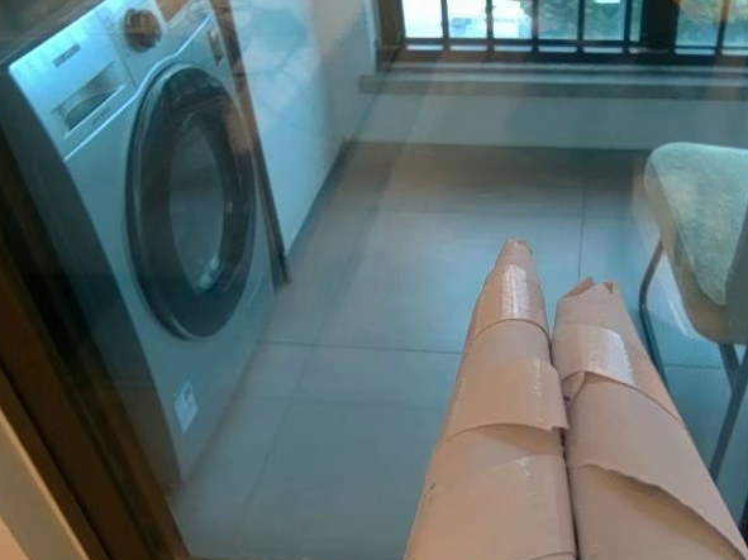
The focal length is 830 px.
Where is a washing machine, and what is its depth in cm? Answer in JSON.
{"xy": [124, 127], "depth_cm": 79.3}
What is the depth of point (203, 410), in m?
1.069
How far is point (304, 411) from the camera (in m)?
1.037
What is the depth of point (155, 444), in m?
1.119
